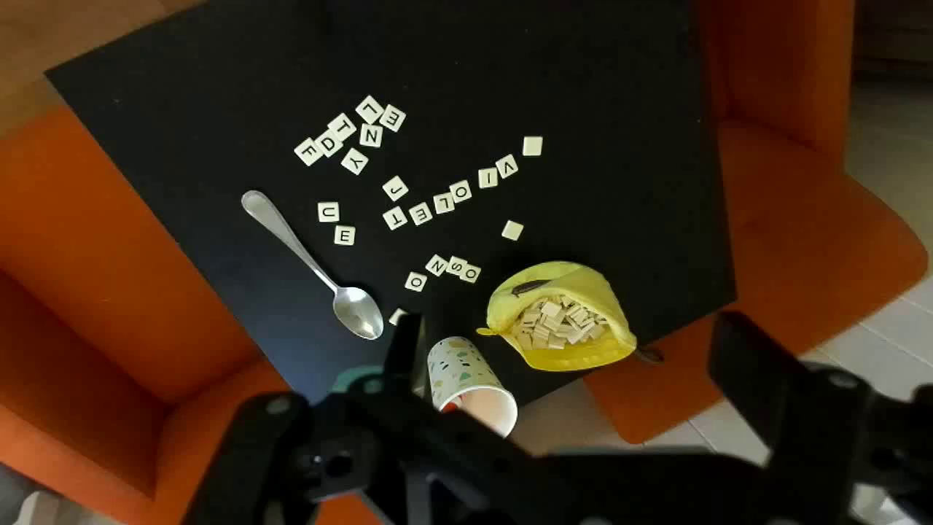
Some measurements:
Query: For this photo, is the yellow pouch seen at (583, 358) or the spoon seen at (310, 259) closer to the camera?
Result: the spoon
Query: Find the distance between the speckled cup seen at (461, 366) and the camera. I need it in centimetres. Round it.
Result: approximately 56 cm
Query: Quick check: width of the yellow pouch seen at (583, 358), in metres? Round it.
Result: approximately 0.13 m
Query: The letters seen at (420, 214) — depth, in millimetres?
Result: approximately 545 mm
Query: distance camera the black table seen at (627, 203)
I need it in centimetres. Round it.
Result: approximately 60 cm
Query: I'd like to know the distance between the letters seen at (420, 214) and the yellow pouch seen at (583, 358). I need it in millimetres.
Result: approximately 259 mm
